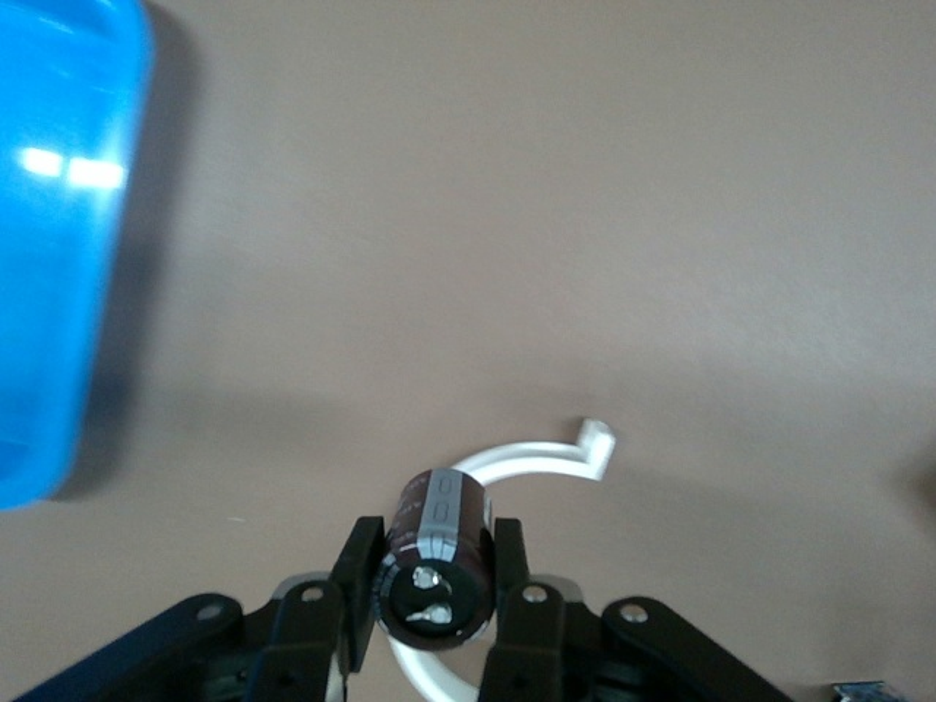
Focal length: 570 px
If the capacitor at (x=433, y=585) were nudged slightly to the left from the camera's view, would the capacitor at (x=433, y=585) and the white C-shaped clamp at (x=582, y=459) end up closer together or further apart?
further apart
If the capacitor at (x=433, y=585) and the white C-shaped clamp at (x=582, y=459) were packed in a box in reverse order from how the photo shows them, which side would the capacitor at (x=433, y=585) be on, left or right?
right
